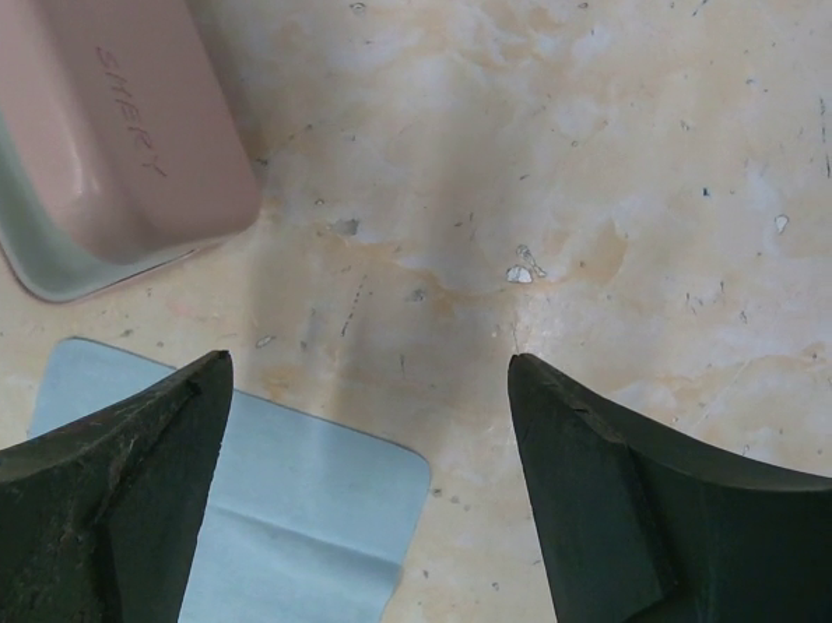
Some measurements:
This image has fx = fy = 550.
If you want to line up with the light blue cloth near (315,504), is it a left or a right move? left
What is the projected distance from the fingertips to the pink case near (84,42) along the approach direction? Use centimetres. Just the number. 1.6
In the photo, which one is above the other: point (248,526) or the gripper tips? the gripper tips
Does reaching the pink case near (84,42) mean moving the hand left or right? left
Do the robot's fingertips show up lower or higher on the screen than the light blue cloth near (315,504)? higher
